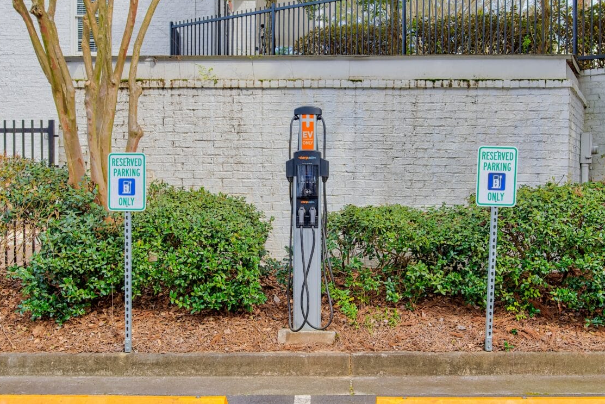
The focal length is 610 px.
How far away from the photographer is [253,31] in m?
10.2

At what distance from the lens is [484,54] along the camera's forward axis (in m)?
8.24

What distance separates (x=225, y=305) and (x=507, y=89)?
4.78 metres

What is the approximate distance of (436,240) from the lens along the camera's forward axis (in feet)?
19.5

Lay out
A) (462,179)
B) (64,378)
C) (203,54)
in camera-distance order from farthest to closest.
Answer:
(203,54) > (462,179) > (64,378)

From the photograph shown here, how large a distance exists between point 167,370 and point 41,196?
2462 mm

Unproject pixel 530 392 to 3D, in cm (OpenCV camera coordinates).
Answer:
(179, 150, 482)

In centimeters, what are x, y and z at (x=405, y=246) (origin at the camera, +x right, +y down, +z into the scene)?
(101, 44, 601)

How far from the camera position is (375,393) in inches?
191

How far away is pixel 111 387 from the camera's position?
16.4 feet

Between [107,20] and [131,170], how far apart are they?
2464 millimetres

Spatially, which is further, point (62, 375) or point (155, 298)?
point (155, 298)

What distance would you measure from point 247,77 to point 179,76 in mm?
961

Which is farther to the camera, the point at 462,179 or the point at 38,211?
the point at 462,179

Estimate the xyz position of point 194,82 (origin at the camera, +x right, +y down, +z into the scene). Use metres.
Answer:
(-1.48, -1.64, 8.47)

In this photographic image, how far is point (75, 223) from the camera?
5956 millimetres

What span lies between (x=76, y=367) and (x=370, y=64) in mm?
5327

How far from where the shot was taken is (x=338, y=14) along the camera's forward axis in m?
9.24

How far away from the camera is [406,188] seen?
826 centimetres

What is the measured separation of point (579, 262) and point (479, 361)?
52.0 inches

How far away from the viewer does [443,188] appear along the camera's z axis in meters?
8.23

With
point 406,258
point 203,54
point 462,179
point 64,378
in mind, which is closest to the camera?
point 64,378

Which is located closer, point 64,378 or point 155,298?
point 64,378
